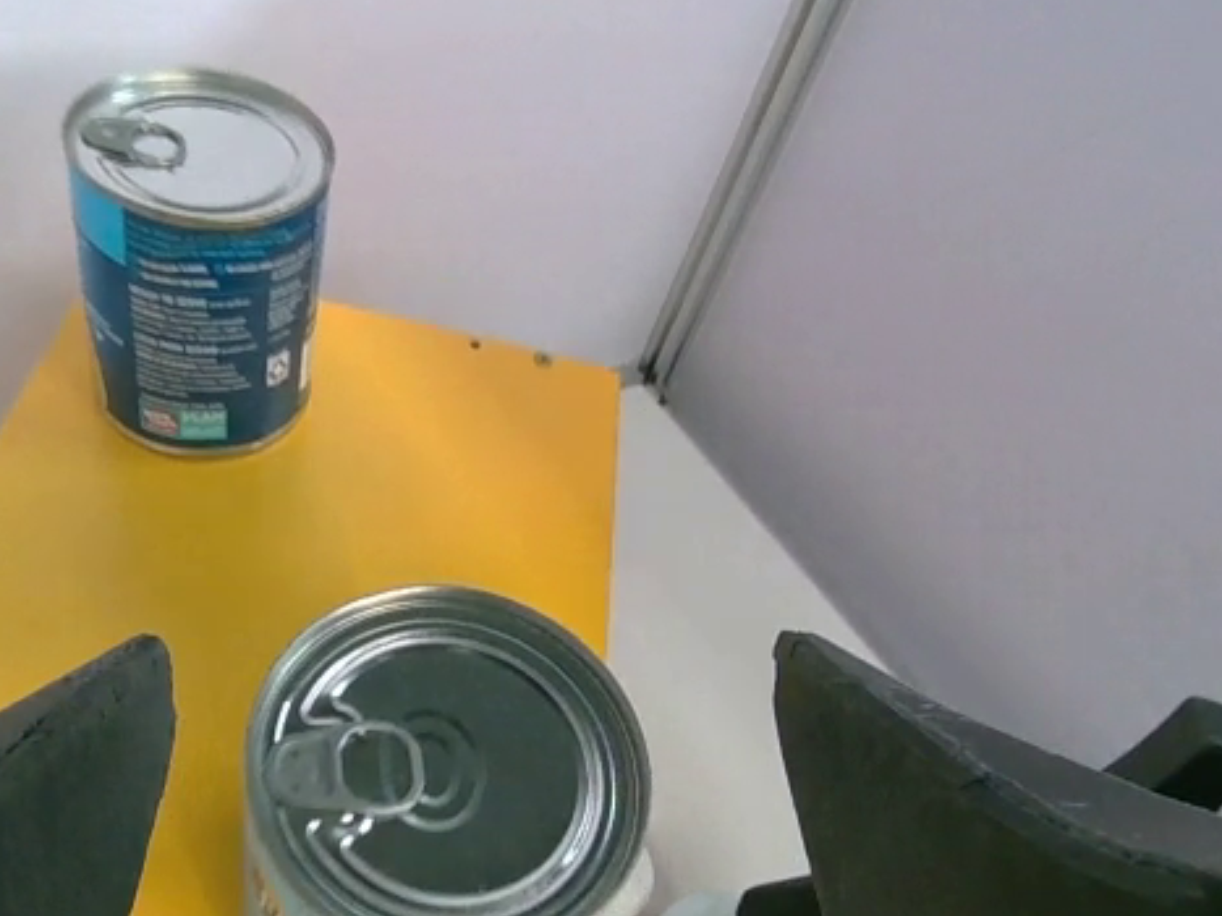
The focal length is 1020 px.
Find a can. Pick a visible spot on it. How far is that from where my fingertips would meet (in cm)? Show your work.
Where the fingertips would meet: pixel (471, 663), depth ≈ 14.9 cm
Can: pixel (202, 168), depth ≈ 32.4 cm
Ahead = object depth − fingertip depth = 32.4 − 14.9 = 17.5 cm
Right of the fingertips ≈ -8.8 cm
Down from the fingertips ≈ -13.6 cm
Straight-line distance = √(ahead² + right² + down²) = √(17.5² + (-8.8)² + (-13.6)²) = 23.8 cm
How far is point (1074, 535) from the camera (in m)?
0.731
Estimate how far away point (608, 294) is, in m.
0.928
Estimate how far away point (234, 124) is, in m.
0.343
